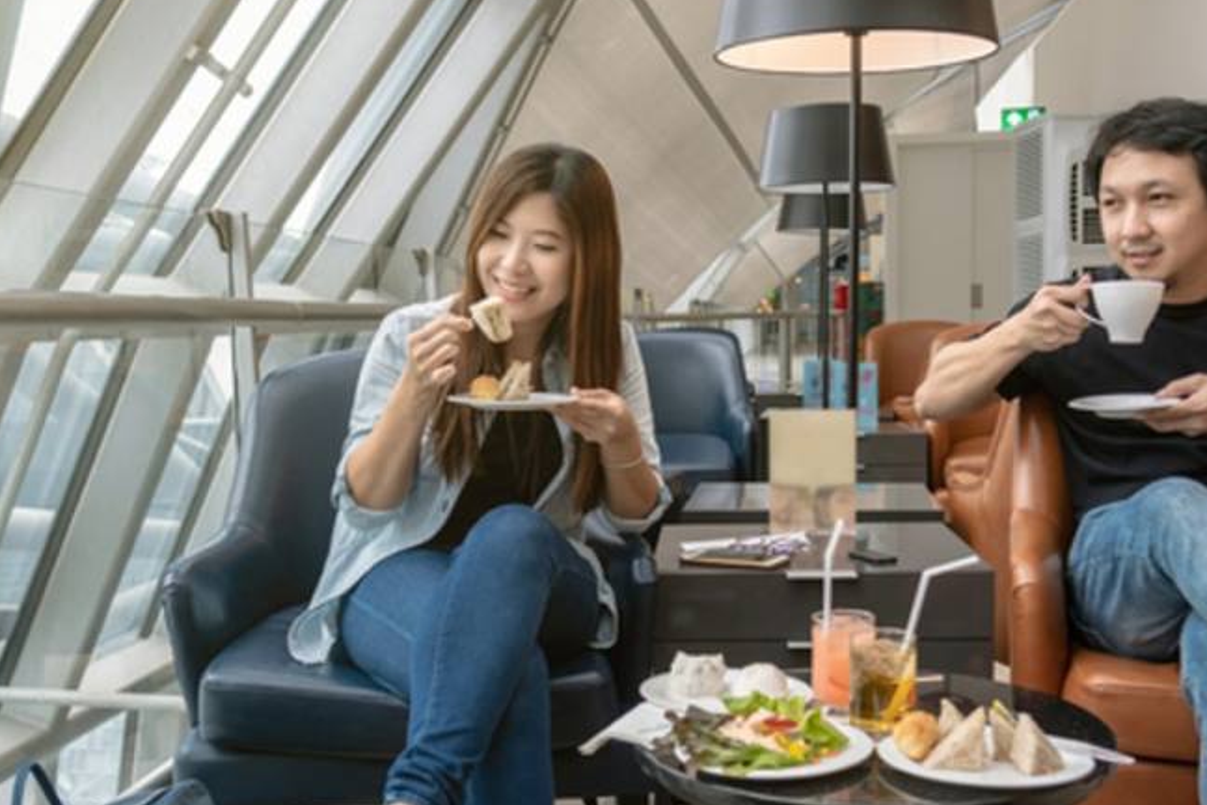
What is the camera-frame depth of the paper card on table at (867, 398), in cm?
416.0
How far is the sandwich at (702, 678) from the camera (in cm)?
184.1
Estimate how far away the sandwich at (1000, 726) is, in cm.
159.6
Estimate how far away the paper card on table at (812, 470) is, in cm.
247.5
